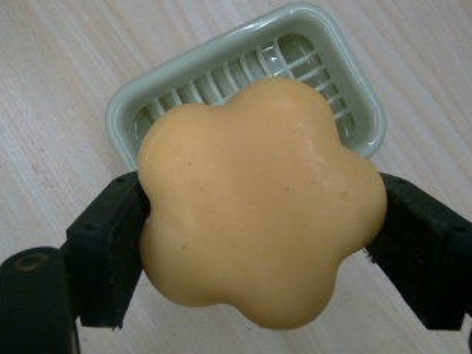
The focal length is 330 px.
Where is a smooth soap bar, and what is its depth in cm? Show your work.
Pixel: (266, 196)
Opposite edges: (260, 81), (265, 325)
Apparent span = √((265 − 260)² + (325 − 81)²) = 244 px
Actual span ≈ 5.7 cm
Depth = focal length × actual span ÷ apparent span = 330 × 5.7 ÷ 244 = 7.7 cm
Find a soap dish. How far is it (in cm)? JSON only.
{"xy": [289, 46], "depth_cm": 17.5}
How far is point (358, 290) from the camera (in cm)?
18.7
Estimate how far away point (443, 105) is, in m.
0.199
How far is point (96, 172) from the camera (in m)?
0.176
